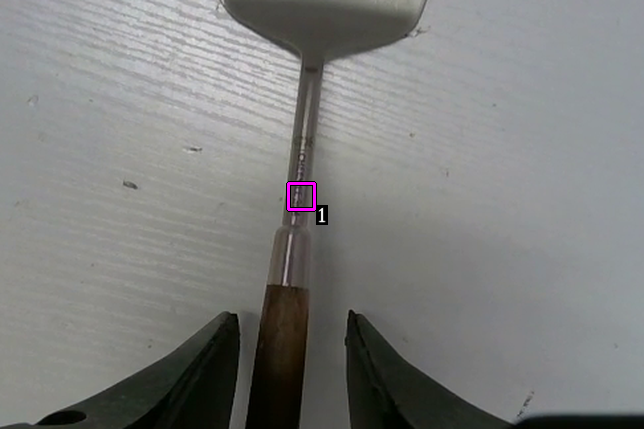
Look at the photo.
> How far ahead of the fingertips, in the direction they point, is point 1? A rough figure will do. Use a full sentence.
Depth-wise, along the approach, point 1 lies in front of the fingers by 1 inch.
